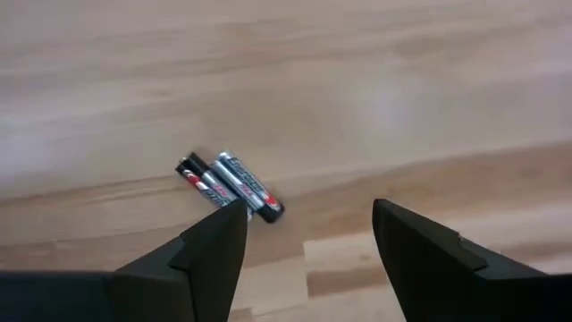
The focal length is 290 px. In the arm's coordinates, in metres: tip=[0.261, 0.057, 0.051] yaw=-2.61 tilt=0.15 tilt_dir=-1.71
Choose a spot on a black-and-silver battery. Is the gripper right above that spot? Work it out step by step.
Black-and-silver battery: at (273, 210)
Where the gripper would land: (294, 169)
Offset right in the image ≈ -0.014 m
Offset up in the image ≈ -0.021 m
Image right, in the arm's axes = (cos(yaw), sin(yaw)) = (cos(-2.61), sin(-2.61)) = (-0.862, -0.507)
Image up, in the arm's axes = (-sin(yaw), cos(yaw)) = (0.507, -0.862)
Move = offset right × image right + offset up × image up = -0.014 × (-0.862, -0.507) + (-0.021) × (0.507, -0.862) = (0.001, 0.025) m
Goal = tip + move = (0.261, 0.057) + (0.001, 0.025) = (0.262, 0.082) m
Length of the move = √(0.001² + 0.025²) = 0.025 m
Lined up (within 0.02 m)? 0.025 ≥ 0.02, so no
